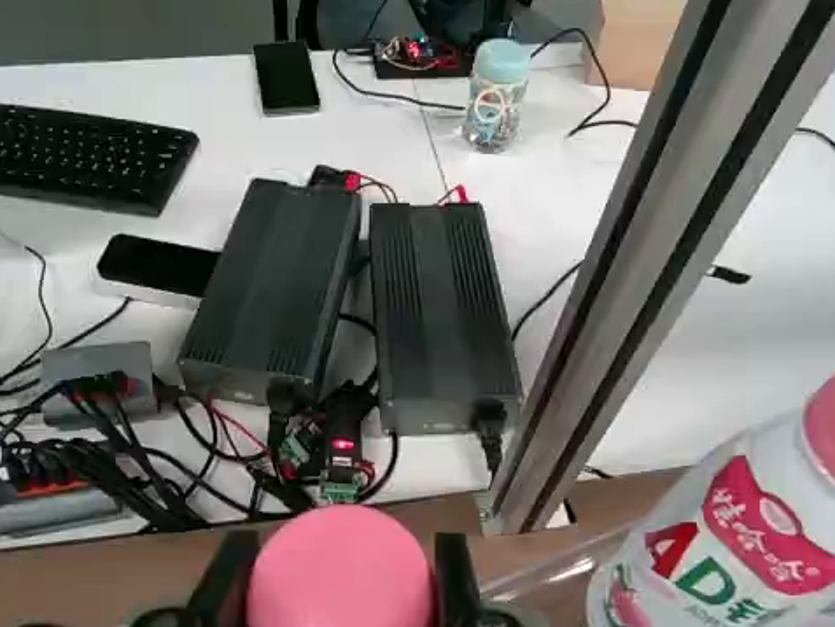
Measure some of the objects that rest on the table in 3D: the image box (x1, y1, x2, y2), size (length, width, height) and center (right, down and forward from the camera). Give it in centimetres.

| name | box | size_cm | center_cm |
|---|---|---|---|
| black metal power supply | [179, 179, 361, 405] | [23.8, 12.1, 6.1] | [-13.0, -1.8, 65.9] |

